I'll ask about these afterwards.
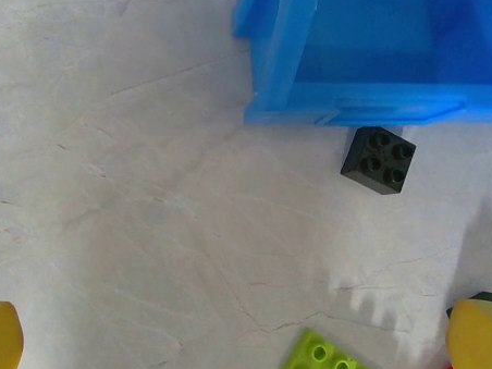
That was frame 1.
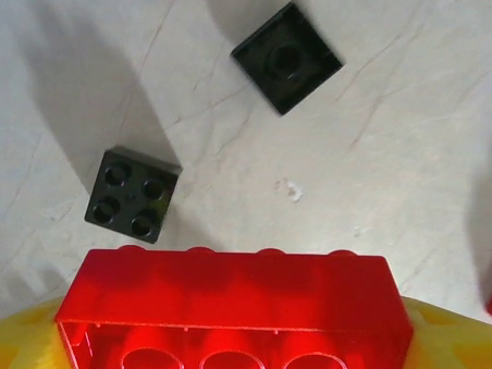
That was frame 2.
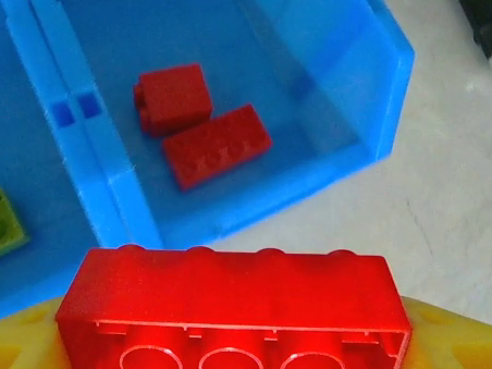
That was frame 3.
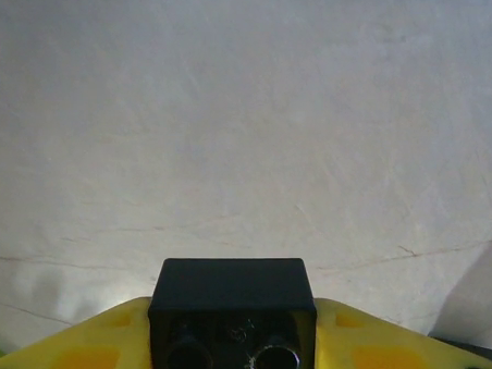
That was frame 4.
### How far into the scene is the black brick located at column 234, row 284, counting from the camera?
9 centimetres

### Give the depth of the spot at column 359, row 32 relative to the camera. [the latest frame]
14 centimetres

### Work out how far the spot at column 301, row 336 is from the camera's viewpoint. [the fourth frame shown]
8 centimetres

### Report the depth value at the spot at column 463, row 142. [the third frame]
33 centimetres

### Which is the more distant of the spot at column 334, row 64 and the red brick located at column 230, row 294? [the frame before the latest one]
The spot at column 334, row 64

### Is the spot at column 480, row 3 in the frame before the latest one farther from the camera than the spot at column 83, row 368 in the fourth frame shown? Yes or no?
Yes

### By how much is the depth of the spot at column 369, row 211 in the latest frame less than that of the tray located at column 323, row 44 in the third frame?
9 centimetres

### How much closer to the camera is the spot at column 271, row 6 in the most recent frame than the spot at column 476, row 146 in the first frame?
16 centimetres

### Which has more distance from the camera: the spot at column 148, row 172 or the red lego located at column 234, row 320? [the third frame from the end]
The spot at column 148, row 172

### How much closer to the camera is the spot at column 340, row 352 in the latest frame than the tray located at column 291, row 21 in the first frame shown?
10 centimetres

